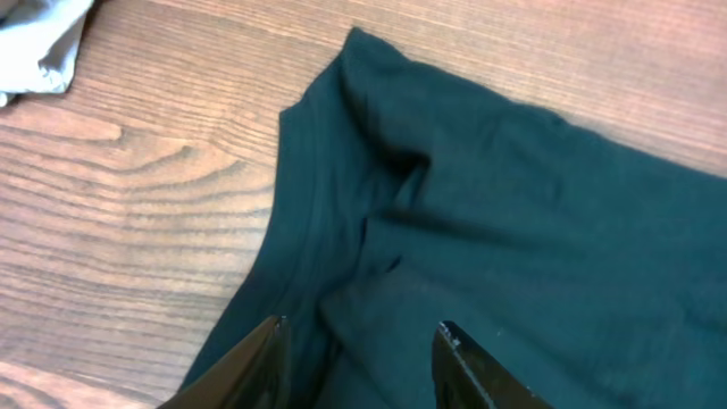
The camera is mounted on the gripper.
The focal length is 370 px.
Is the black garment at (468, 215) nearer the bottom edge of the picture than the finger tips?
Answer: Nope.
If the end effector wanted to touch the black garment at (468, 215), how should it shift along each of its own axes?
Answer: It's 58 mm right, 23 mm down and 112 mm forward.
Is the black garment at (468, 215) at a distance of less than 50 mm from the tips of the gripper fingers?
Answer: nope
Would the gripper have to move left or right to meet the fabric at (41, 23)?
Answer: The fabric at (41, 23)? left.
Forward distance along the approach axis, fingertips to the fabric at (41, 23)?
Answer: I'd say 139 mm.
